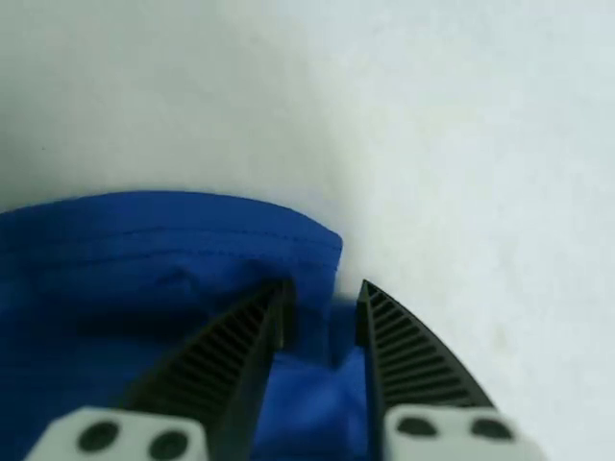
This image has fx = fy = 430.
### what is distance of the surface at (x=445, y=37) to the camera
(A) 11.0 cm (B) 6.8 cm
A

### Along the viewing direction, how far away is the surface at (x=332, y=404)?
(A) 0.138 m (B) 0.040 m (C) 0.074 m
A

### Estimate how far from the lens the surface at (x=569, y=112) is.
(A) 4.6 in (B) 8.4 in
A

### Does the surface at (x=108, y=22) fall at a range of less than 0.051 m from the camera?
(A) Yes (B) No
B

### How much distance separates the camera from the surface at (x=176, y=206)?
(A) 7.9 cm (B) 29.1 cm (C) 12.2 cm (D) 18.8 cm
C

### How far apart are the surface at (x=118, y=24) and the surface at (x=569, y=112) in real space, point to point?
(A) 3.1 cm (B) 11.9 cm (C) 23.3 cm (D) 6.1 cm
B

